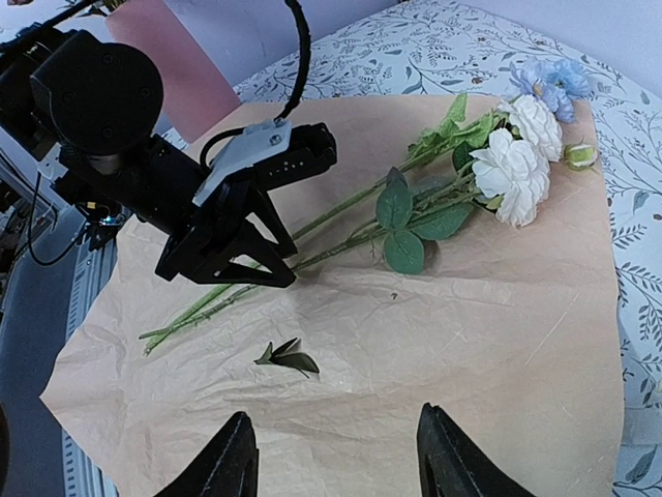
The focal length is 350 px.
the green leaf near 403,247 measured width - 33 mm
proximity winner the paper vs the pink vase - The paper
point-to-point distance the green leaf near 403,247–the paper near 500,337 - 103 mm
